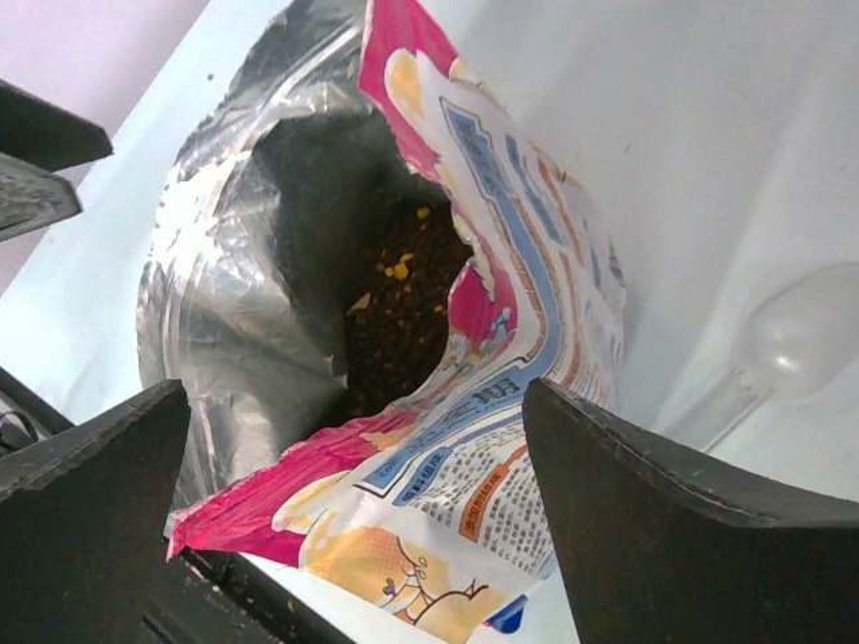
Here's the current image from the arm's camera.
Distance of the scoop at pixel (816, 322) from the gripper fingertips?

~408 millimeters

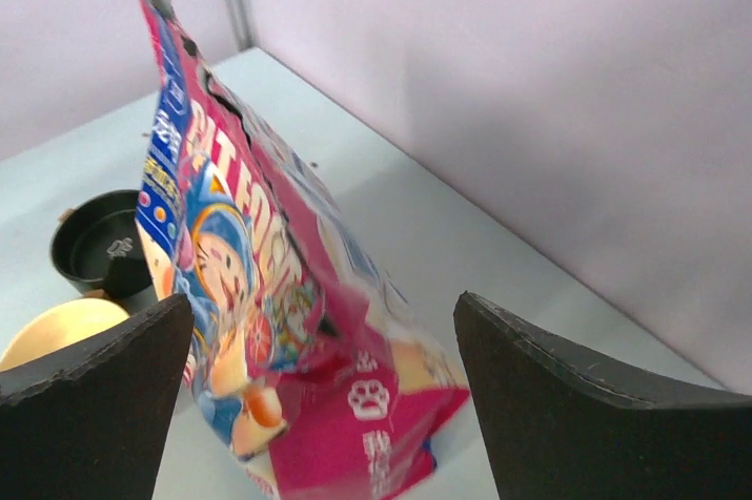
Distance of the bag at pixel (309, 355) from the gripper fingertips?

~29 millimeters

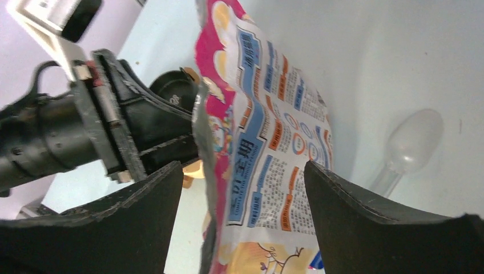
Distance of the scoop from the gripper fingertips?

~372 millimeters

